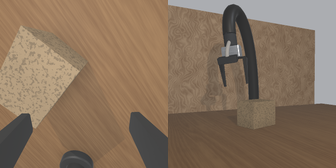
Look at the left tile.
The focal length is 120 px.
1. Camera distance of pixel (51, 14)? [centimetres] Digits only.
20.9
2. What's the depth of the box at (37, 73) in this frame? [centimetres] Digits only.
14.8
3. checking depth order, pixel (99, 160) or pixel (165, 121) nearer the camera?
pixel (165, 121)
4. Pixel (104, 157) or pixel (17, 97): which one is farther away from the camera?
pixel (104, 157)
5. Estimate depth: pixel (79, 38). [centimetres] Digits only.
21.5
